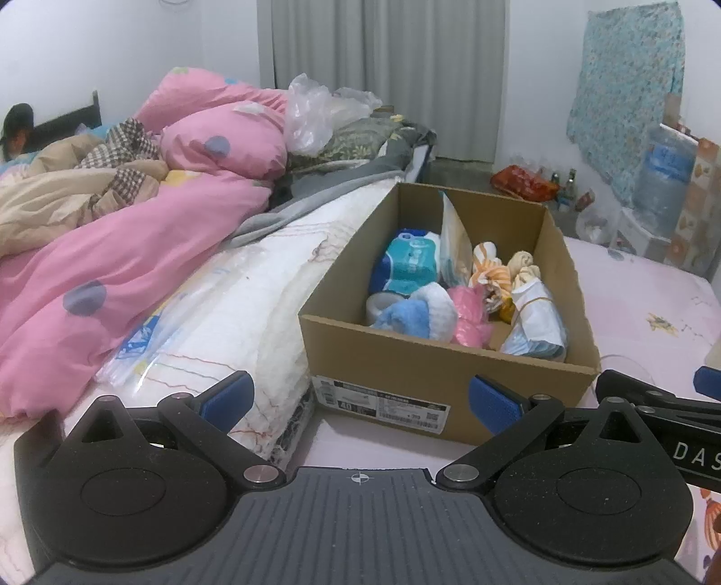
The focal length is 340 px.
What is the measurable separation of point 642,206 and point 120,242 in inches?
57.65

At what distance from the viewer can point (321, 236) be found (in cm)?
39.5

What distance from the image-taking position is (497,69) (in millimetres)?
2082

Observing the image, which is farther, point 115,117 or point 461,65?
point 461,65

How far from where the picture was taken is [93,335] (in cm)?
23.9

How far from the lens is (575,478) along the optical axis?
0.168 feet

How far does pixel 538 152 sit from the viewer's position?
2206 millimetres

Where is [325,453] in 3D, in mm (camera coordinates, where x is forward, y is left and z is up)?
(261, 31, -131)

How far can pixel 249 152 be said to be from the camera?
533mm

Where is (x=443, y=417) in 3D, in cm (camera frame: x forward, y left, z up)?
(24.1, -6.2, -9.2)

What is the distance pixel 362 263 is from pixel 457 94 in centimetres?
265.5

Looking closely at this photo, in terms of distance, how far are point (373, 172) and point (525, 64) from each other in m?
2.276

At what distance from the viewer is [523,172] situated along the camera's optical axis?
194.9 centimetres

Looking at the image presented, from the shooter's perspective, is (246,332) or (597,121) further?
(597,121)

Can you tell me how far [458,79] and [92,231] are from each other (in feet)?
9.167

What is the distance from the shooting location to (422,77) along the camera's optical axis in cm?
230.1

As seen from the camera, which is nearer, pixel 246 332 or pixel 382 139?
pixel 246 332
